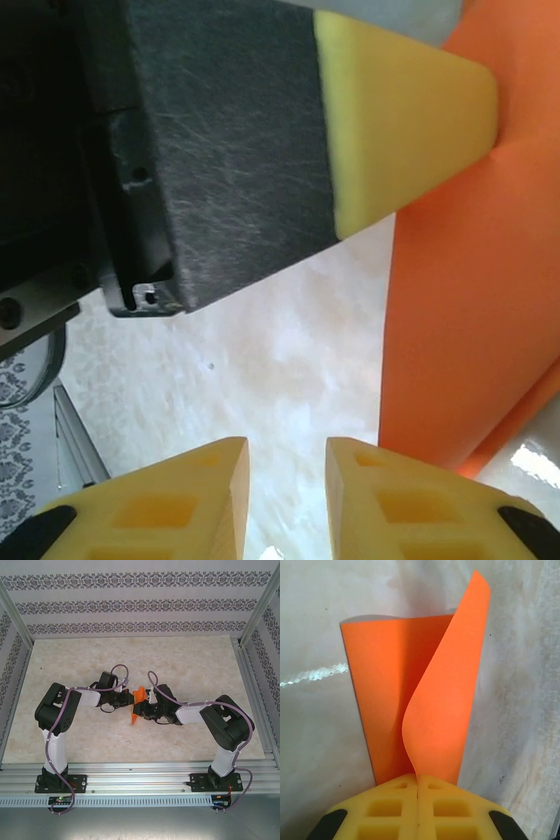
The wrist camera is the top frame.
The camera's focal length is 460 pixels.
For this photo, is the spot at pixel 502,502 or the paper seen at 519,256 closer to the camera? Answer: The spot at pixel 502,502.
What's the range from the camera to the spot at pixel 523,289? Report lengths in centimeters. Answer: 9.3 centimeters.
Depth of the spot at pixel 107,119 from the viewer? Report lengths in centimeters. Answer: 8.2 centimeters.
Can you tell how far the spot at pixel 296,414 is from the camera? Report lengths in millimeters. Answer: 162 millimeters.
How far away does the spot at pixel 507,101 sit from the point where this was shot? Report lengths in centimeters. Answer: 9.2 centimeters.
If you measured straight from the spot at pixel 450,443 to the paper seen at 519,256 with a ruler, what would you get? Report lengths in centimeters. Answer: 4.8 centimeters.
